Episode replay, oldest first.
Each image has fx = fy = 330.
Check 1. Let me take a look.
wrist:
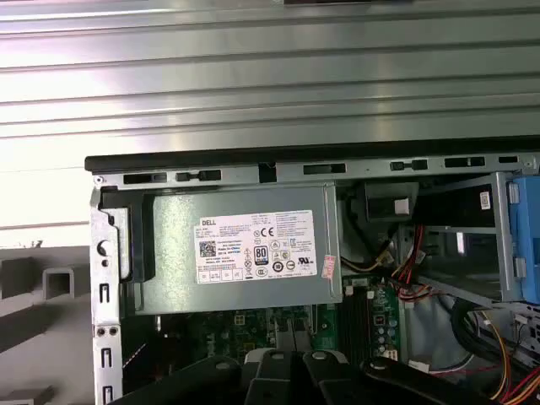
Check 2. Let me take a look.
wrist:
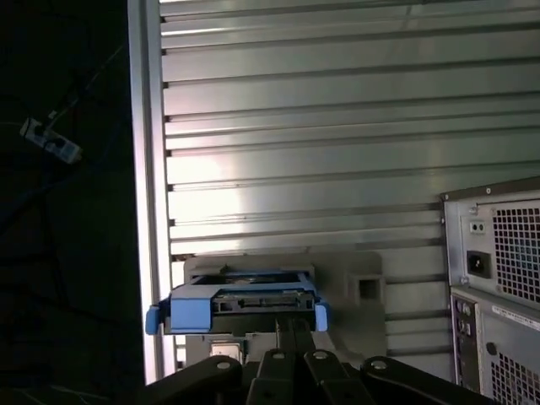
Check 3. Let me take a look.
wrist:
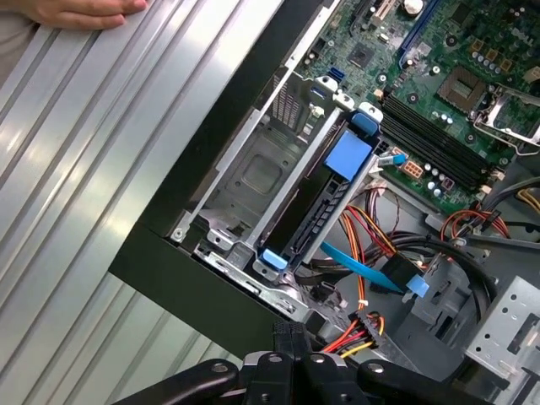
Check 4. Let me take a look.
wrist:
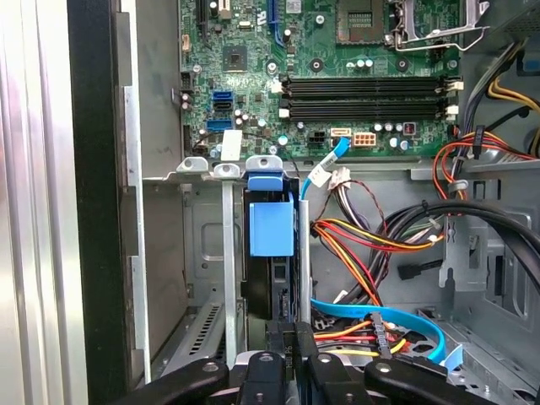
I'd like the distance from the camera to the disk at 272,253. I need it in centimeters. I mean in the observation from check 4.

16.1

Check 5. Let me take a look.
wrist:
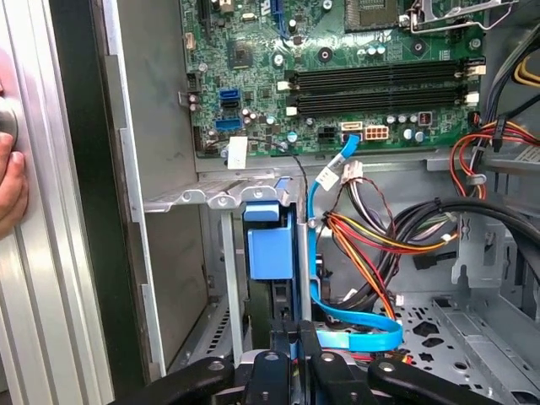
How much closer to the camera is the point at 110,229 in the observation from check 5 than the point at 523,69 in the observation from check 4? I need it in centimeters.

14.2

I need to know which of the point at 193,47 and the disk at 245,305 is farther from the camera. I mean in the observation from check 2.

point at 193,47

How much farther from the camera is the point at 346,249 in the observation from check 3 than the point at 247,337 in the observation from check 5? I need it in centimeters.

18.1

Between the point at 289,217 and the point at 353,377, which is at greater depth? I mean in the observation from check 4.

point at 289,217

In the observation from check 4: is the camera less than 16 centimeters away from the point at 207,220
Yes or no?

No

